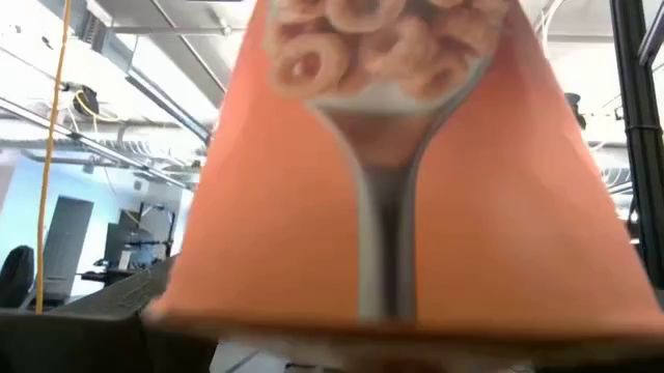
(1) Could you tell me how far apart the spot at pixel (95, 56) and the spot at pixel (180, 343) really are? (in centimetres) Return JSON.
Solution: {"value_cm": 376}
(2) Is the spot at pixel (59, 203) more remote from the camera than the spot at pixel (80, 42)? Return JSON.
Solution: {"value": true}
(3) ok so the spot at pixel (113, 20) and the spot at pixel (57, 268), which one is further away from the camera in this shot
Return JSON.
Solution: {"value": "spot at pixel (57, 268)"}
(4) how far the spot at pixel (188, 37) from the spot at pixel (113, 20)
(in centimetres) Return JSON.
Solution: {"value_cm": 61}
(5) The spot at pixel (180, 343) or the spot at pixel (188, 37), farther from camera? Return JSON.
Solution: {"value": "spot at pixel (188, 37)"}
